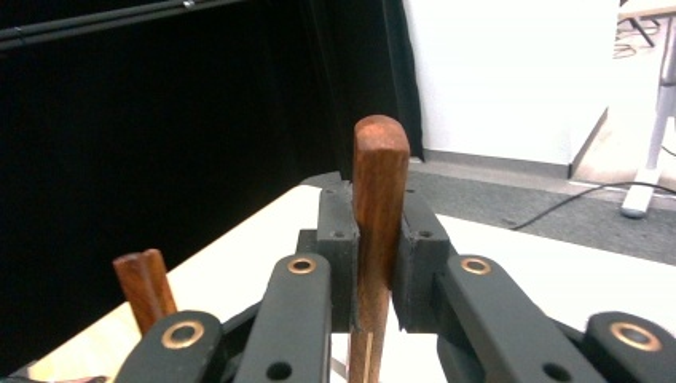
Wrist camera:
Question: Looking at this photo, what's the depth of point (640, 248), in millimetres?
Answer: It's 1168mm away.

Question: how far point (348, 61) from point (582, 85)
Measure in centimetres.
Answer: 104.4cm

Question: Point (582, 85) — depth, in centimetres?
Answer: It's roughly 152.4cm from the lens.

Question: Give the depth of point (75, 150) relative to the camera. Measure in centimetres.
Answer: I'd estimate 100.2cm.

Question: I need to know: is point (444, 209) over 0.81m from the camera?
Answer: Yes

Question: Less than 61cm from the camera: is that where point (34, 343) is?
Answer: No

